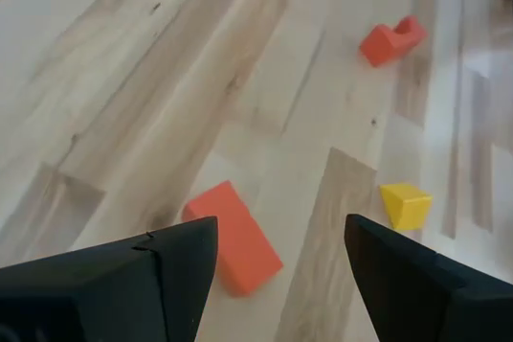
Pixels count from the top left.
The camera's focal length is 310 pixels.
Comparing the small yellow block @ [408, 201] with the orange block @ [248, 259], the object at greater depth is the small yellow block.
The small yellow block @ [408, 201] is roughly 3.5cm across.
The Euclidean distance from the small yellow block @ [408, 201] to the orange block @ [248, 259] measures 14.8cm.
